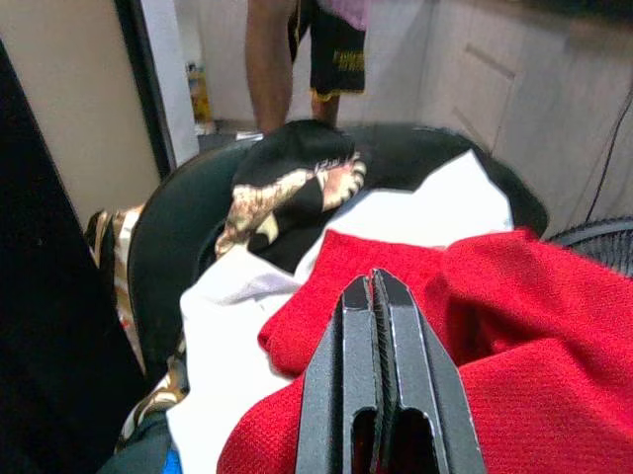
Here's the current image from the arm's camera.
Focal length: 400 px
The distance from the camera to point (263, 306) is 10.3in.
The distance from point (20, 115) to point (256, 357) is 7.4in.
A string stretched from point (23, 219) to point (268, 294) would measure 5.8in.
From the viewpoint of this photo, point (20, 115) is 8.7in away.
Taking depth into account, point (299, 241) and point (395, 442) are 8.9in apart.
